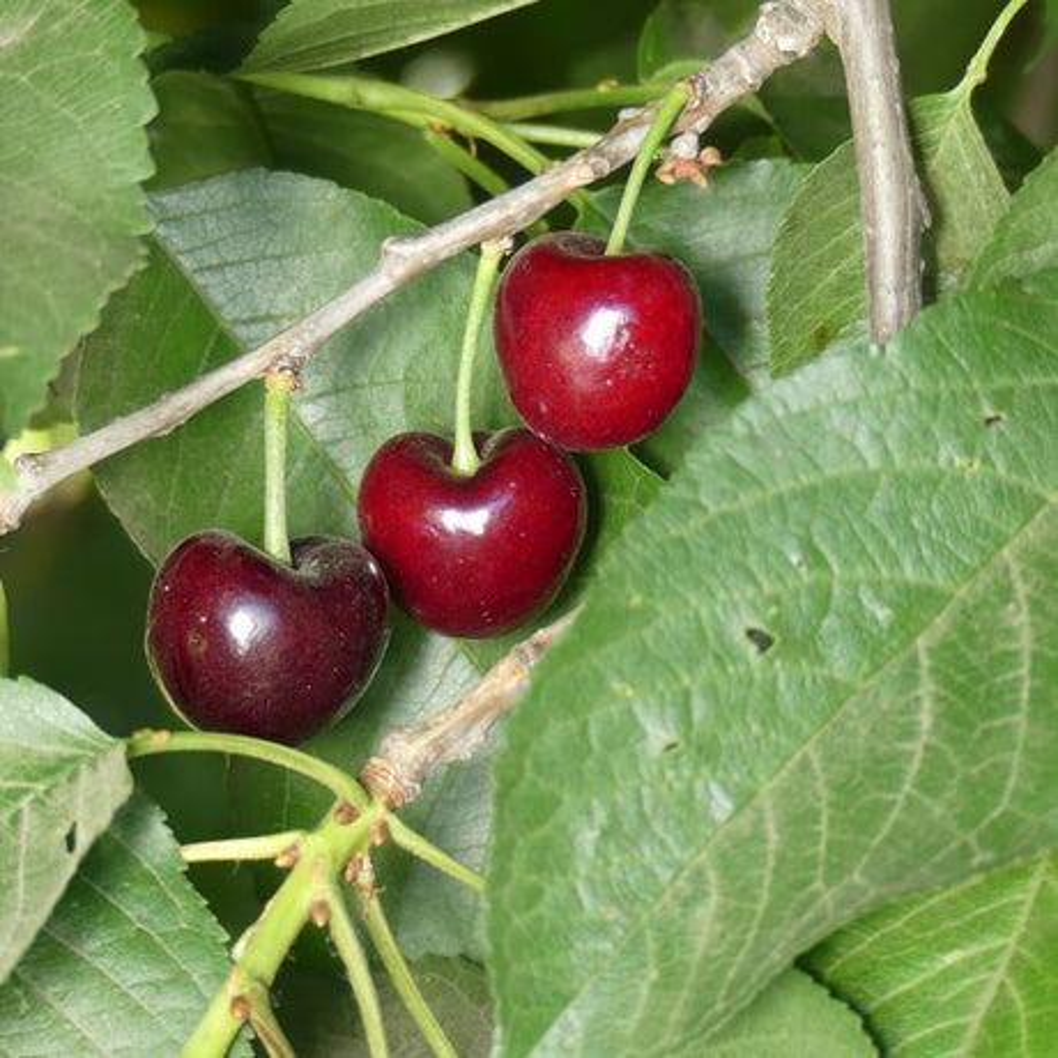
What's the length of the vector from the large green leaf at (334, 435) to the cherry at (265, 633)?
Answer:
43 millimetres
Depth to the large green leaf at (334, 435), please.
Answer:
349 millimetres
Depth reading at the cherry cluster at (433, 509)?
Answer:
319 millimetres
If you measured straight from the thin twig at (456, 723) to the cherry cluster at (433, 509) with a ruler, what would you get?
Answer:
22 millimetres
Which has the larger distance to the camera, pixel (601, 879) or the cherry at (265, 633)?
Answer:
the cherry at (265, 633)
Along the viewing direction, how far away is the thin twig at (456, 723)?
Answer:
313 millimetres
